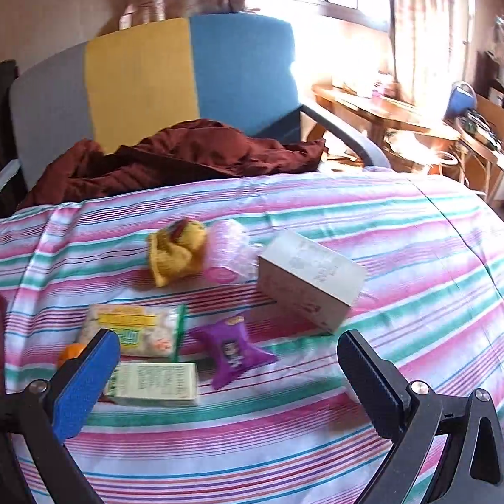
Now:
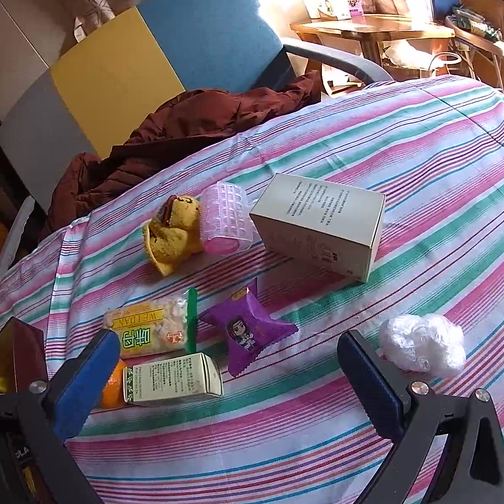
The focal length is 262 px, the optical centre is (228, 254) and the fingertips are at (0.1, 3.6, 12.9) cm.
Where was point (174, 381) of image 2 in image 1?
[161, 384]
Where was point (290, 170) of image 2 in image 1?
[288, 226]
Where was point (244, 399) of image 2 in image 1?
[219, 411]
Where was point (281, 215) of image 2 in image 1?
[285, 265]
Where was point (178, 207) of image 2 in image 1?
[190, 230]
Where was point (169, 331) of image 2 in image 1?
[159, 338]
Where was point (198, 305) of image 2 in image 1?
[186, 321]
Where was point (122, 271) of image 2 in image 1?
[111, 269]
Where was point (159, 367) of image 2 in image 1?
[148, 368]
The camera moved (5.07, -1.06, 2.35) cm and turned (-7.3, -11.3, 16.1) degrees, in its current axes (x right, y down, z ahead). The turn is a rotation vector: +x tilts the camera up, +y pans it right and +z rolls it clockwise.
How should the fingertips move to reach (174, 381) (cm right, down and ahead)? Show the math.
Match in image 1: (161, 384)
Lens distortion: large, but it mostly cancels out here
With the camera's turn undone = (161, 384) rotated by (7.3, 11.3, -16.1) degrees = (247, 349)
Parallax in x = 247 − 174 = 73 px
Pixels from centre = 247 − 228 = 19 px
Depth = (focal length × move right − pixels from centre × move ahead) / parallax = (262 × 5.07 − 19 × 2.35) / 73 = (1328.34 − 44.65) / 73 = 1283.69 / 73 = 17.6 cm
Right of the camera ≈ -4.0 cm
Down from the camera ≈ 9.4 cm
From the fingertips = (right, down, depth) − fingertips = (-4.0, 9.4, 17.6) − (0.1, 3.6, 12.9) = (-4.1, 5.8, 4.7) cm
Is that point where the fingertips would close? no
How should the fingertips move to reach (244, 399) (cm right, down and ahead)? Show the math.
Match in image 1: (219, 411)
Lens distortion: large, but it mostly cancels out here
With the camera's turn undone = (219, 411) rotated by (7.3, 11.3, -16.1) degrees = (307, 362)
Parallax in x = 307 − 244 = 63 px
Pixels from centre = 307 − 228 = 79 px
Depth = (focal length × move right − pixels from centre × move ahead) / parallax = (262 × 5.07 − 79 × 2.35) / 63 = (1328.34 − 185.65) / 63 = 1142.69 / 63 = 18.1 cm
Right of the camera ≈ 1.3 cm
Down from the camera ≈ 11.2 cm
From the fingertips = (right, down, depth) − fingertips = (1.3, 11.2, 18.1) − (0.1, 3.6, 12.9) = (1.2, 7.6, 5.2) cm
Is that point where the fingertips would close? no
